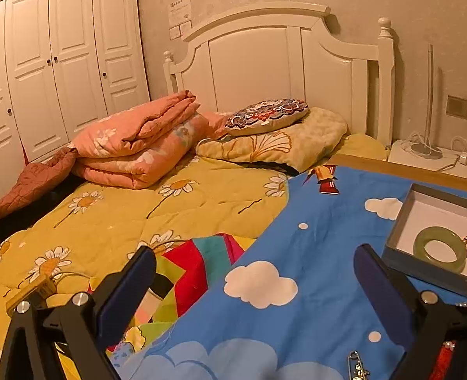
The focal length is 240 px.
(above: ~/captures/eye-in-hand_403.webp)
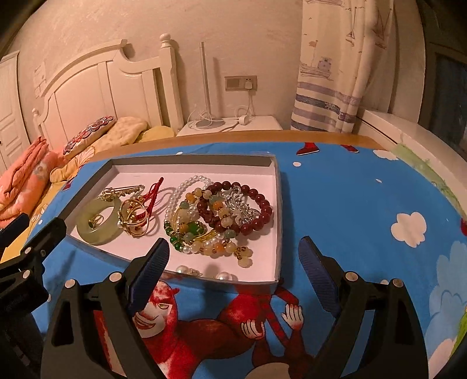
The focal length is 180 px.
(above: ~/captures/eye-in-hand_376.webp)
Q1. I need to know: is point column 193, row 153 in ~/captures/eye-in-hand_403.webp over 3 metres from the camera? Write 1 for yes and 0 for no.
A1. 0

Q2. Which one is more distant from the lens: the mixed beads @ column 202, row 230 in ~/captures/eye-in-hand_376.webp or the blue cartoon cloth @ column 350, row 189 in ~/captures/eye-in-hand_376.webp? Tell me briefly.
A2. The blue cartoon cloth is further.

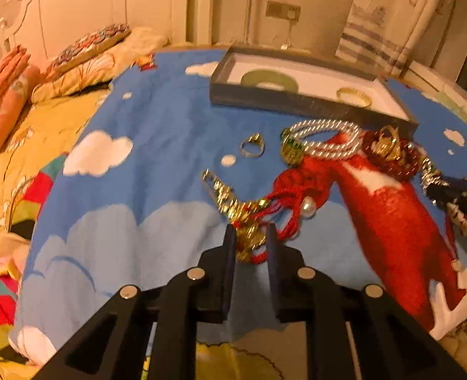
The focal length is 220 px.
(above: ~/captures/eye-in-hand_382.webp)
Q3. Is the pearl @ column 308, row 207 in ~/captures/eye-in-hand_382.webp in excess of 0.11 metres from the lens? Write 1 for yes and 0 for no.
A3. 1

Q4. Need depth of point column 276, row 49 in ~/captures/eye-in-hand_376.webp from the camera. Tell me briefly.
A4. 0.723 metres.

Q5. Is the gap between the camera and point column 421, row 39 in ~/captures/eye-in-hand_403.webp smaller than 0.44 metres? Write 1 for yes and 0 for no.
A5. 0

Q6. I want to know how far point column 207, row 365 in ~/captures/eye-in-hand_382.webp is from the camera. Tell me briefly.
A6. Somewhere near 0.097 metres.

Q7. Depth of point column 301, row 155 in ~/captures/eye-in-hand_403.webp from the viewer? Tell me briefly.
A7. Roughly 0.798 metres.

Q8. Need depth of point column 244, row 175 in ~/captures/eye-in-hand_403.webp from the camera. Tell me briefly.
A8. The camera is 0.863 metres from point column 244, row 175 in ~/captures/eye-in-hand_403.webp.

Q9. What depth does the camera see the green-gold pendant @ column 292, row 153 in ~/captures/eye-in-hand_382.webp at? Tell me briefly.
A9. 0.199 metres or so.

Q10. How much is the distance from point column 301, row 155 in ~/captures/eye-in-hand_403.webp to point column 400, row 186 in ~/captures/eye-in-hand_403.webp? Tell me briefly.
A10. Around 0.463 metres, point to point.

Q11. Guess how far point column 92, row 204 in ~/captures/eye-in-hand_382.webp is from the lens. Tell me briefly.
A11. Depth: 0.156 metres.

